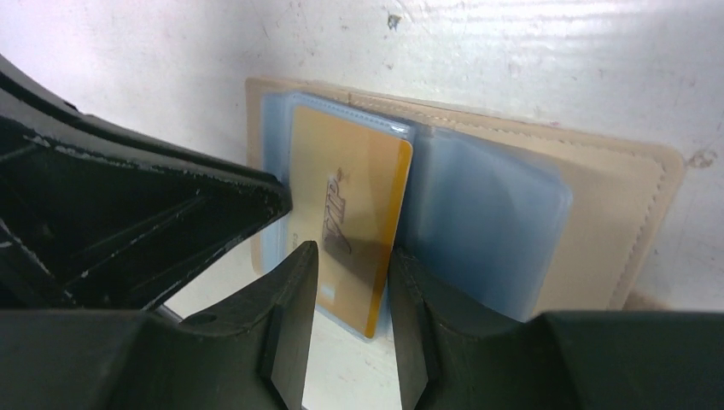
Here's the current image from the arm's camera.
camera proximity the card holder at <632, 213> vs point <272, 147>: the card holder at <632, 213>
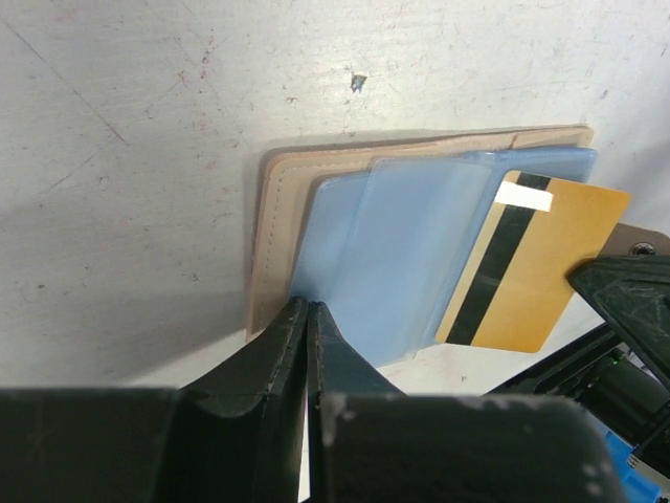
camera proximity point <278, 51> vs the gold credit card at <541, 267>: point <278, 51>
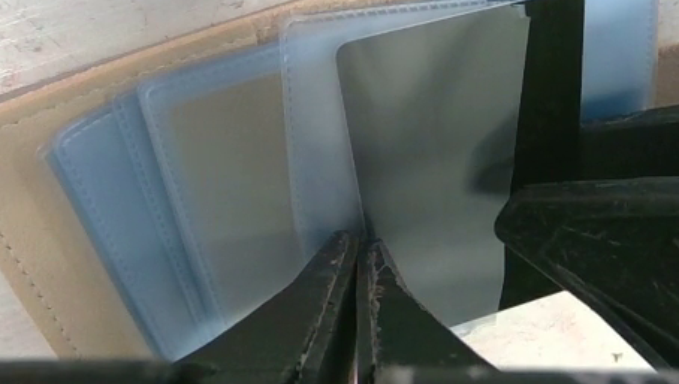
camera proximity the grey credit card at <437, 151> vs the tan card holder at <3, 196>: the tan card holder
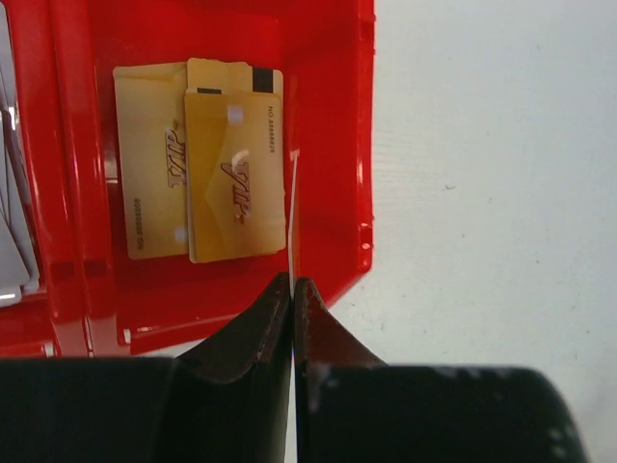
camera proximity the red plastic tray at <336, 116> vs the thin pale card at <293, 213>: the red plastic tray
